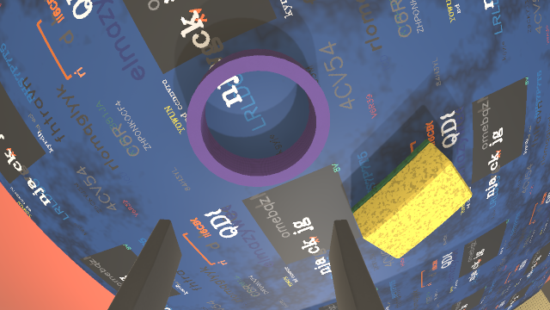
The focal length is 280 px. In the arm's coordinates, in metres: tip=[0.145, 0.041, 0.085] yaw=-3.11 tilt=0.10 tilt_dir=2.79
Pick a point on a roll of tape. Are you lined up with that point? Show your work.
Roll of tape: at (265, 166)
Spot straight below the gripper: (248, 114)
Error right in the picture ≈ 0.011 m
Error up in the picture ≈ -0.037 m
Picture right, in the arm's axes = (cos(yaw), sin(yaw)) = (cos(-3.11), sin(-3.11)) = (-1.000, -0.032)
Picture up, in the arm's axes = (-sin(yaw), cos(yaw)) = (0.032, -1.000)
Move = error right · picture right + error up · picture up = 0.011 · (-1.000, -0.032) + (-0.037) · (0.032, -1.000) = (-0.012, 0.037) m
Goal = tip + move = (0.145, 0.041) + (-0.012, 0.037) = (0.133, 0.078) m
Distance to move = √((-0.012)² + 0.037²) = 0.039 m
Lined up (within 0.02 m)? 0.039 ≥ 0.02, so no
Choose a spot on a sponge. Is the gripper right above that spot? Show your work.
Sponge: at (411, 201)
Spot straight below the gripper: (248, 114)
Error right in the picture ≈ 0.126 m
Error up in the picture ≈ -0.061 m
Picture right, in the arm's axes = (cos(yaw), sin(yaw)) = (cos(-3.11), sin(-3.11)) = (-1.000, -0.032)
Picture up, in the arm's axes = (-sin(yaw), cos(yaw)) = (0.032, -1.000)
Move = error right · picture right + error up · picture up = 0.126 · (-1.000, -0.032) + (-0.061) · (0.032, -1.000) = (-0.128, 0.057) m
Goal = tip + move = (0.145, 0.041) + (-0.128, 0.057) = (0.017, 0.098) m
Distance to move = √((-0.128)² + 0.057²) = 0.140 m
Lined up (within 0.02 m)? 0.140 ≥ 0.02, so no
